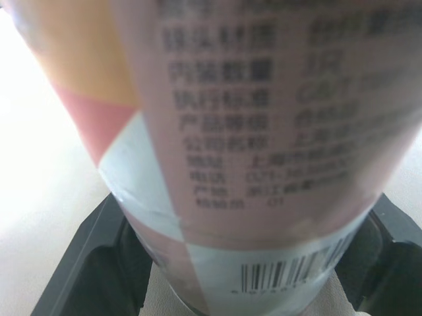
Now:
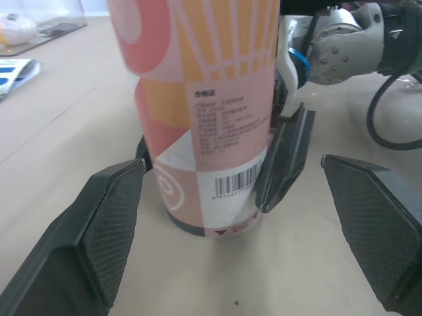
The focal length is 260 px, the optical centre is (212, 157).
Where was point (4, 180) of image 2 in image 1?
out of view
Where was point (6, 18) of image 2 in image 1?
out of view
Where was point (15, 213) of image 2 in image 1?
out of view
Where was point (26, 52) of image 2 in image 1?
out of view
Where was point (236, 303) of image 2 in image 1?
out of view
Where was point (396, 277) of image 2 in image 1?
on the gripper
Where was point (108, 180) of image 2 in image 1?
on the gripper
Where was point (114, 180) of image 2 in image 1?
on the gripper
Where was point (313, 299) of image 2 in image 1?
out of view
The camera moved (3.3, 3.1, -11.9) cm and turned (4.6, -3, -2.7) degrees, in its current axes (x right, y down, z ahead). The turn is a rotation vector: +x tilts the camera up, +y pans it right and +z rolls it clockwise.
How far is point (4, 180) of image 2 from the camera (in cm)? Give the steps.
Same point in image 1: out of view, so can't triangulate
Depth by eye: about 21.1 cm
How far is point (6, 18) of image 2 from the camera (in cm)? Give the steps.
Same point in image 1: out of view, so can't triangulate
Depth by eye: about 55.7 cm
